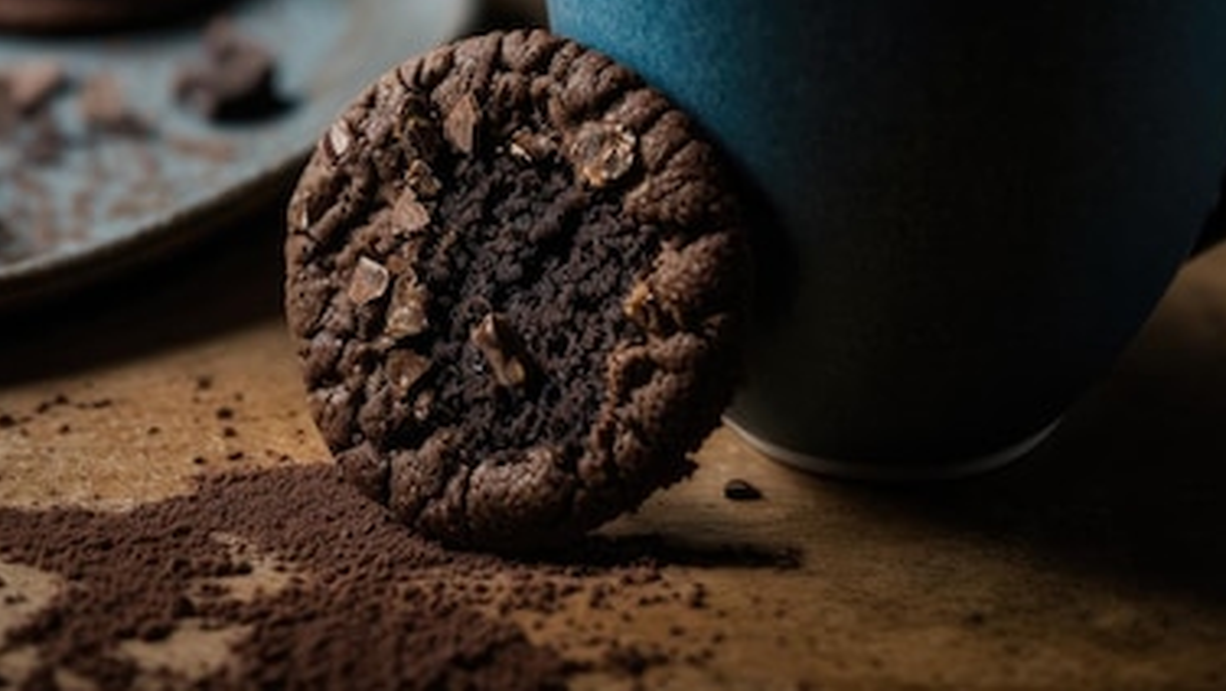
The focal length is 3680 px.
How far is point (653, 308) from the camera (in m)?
0.421
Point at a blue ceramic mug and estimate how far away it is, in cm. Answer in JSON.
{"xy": [979, 92], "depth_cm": 41.1}
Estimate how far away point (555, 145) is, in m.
0.430
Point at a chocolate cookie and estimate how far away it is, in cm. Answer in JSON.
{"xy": [516, 288], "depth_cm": 43.2}
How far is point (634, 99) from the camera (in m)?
0.426
